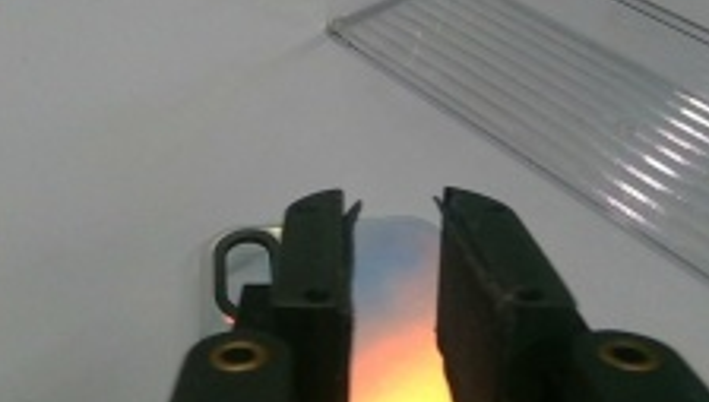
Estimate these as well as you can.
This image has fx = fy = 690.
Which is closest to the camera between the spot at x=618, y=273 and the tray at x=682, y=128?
the spot at x=618, y=273
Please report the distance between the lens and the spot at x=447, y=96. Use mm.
275 mm
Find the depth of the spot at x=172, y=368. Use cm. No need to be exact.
18 cm
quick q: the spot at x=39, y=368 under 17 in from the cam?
yes
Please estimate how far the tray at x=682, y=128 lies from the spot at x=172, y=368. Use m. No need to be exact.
0.21 m
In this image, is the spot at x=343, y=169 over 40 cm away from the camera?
no
